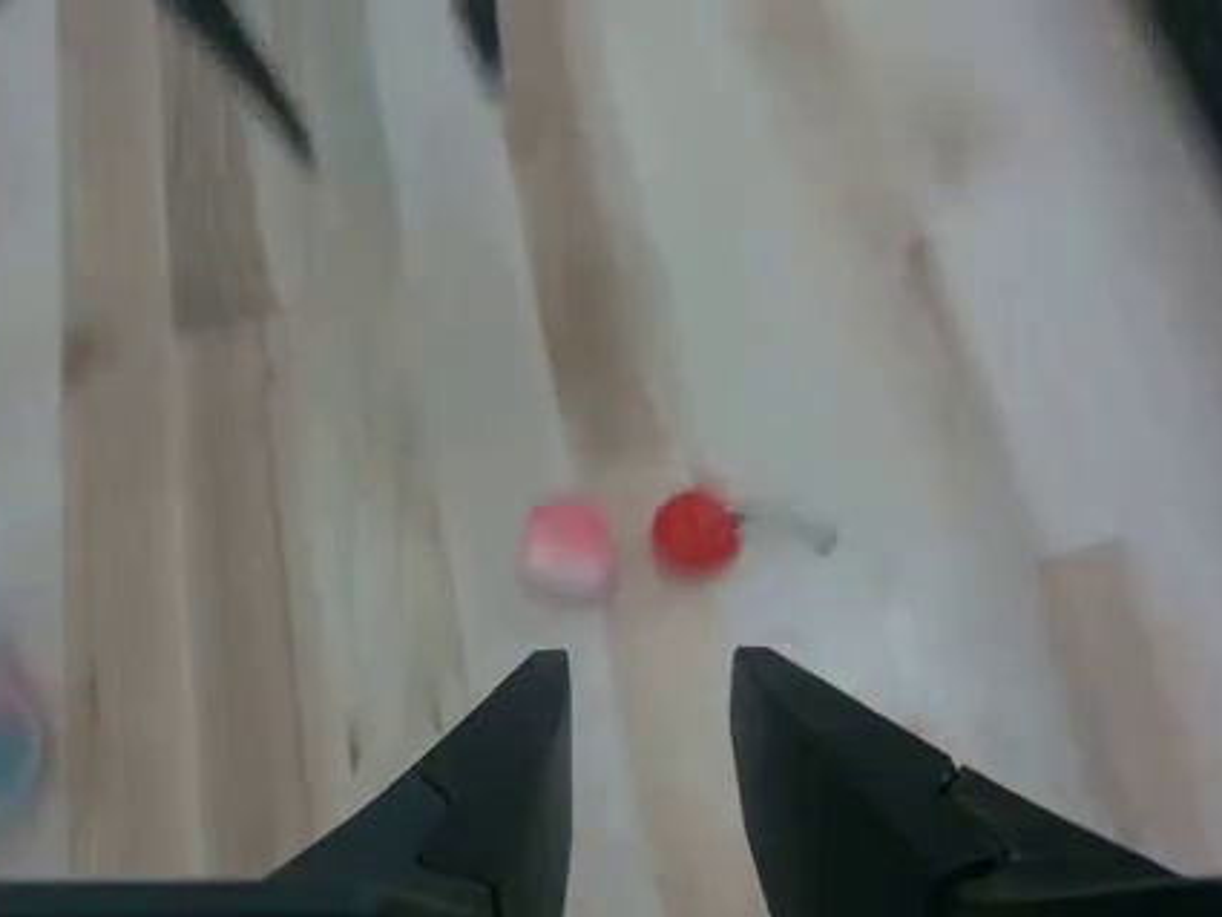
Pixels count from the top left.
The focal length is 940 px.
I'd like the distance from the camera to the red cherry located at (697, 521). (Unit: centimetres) 27.4 cm
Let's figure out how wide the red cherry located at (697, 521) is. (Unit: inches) 1.0 in
